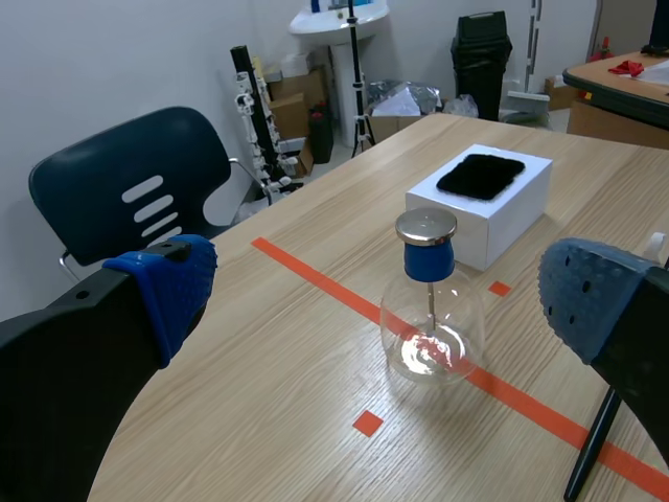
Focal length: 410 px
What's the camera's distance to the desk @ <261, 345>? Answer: 0.455 metres
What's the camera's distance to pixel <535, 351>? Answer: 0.395 metres
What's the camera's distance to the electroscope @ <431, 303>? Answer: 0.336 metres
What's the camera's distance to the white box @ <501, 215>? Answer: 0.467 metres
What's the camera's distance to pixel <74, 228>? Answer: 0.872 metres
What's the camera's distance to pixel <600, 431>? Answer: 0.316 metres
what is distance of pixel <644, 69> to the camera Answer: 0.893 metres
